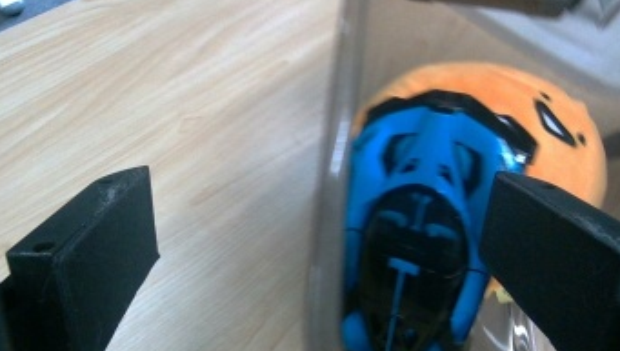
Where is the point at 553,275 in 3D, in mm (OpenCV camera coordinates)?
(46, 19, 77)

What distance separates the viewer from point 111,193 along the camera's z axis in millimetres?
76

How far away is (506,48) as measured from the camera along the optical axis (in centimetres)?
37.8

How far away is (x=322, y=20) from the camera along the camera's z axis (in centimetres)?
37.5

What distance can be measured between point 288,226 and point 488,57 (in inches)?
9.76

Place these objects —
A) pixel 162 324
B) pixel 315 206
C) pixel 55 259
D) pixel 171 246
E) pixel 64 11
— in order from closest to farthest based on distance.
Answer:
pixel 55 259 < pixel 162 324 < pixel 171 246 < pixel 315 206 < pixel 64 11

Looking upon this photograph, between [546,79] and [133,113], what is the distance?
1.161 ft

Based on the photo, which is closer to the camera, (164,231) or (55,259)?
(55,259)

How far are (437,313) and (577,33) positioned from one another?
1.267 feet

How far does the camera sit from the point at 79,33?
1.113ft

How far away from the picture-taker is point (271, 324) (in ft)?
0.77

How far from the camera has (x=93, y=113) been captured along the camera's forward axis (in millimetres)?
298

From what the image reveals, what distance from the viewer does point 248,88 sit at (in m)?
0.33

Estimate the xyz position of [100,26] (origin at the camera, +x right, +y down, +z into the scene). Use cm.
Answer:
(-19.1, -13.6, 34.6)

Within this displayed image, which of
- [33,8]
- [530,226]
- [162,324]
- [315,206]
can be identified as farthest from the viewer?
[33,8]

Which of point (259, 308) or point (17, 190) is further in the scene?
point (17, 190)

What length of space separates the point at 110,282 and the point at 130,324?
0.18 m

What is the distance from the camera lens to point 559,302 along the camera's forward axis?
0.249 feet

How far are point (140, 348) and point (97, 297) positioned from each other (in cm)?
18.3

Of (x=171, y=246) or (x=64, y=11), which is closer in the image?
(x=171, y=246)

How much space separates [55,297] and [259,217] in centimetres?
21.1

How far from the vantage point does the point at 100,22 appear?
13.71 inches

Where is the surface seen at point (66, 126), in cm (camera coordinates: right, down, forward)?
(-18.7, -3.8, 29.0)
